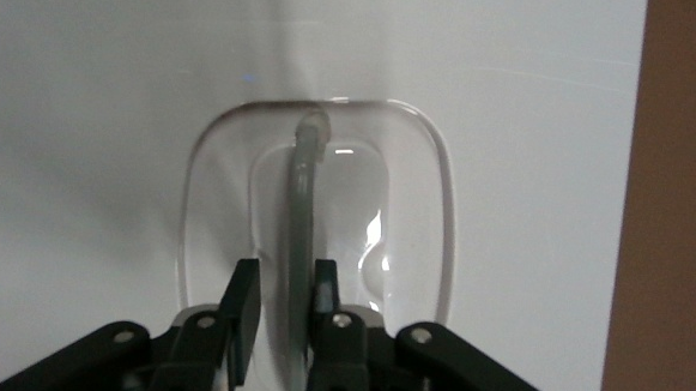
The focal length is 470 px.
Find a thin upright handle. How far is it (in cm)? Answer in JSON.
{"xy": [301, 199], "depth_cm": 17.4}
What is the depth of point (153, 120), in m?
0.18
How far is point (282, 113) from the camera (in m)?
0.18
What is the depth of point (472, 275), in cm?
20.1
